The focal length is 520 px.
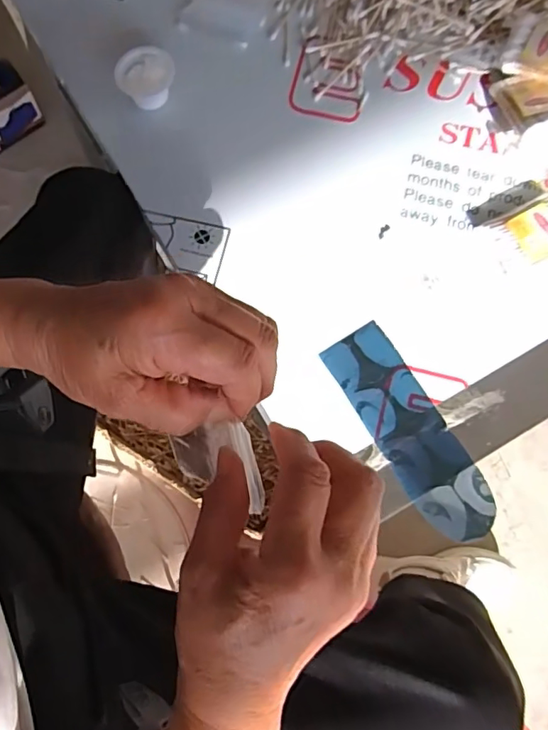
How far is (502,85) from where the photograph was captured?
1.717 feet

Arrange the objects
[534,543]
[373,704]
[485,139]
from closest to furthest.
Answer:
[373,704] < [485,139] < [534,543]

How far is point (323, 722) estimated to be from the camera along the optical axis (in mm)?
356

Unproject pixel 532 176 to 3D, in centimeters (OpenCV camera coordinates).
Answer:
(23.5, -17.2, 51.6)

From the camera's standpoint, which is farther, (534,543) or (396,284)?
(534,543)

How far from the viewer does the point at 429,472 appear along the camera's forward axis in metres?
0.441

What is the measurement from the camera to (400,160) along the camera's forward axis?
51.2cm

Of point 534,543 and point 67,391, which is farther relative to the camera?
point 534,543

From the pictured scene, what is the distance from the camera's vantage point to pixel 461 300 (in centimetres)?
48.2

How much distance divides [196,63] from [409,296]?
1.033ft

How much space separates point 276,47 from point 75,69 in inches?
8.15

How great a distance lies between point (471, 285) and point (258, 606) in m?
0.372

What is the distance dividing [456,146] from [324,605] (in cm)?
45.9

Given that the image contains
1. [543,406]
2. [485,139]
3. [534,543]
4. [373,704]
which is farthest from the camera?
[534,543]

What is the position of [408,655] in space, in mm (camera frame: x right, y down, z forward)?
(99, 216, 387)

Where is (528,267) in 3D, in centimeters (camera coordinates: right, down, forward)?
(22.0, -8.3, 48.3)

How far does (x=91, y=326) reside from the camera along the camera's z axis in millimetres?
219

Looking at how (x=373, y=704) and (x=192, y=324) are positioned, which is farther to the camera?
(x=373, y=704)

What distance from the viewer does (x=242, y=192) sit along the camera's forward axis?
496mm

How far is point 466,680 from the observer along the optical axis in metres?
0.380

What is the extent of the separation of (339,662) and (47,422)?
0.271 m

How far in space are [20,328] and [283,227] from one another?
0.307m

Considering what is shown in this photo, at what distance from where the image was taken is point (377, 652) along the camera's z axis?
0.387 metres
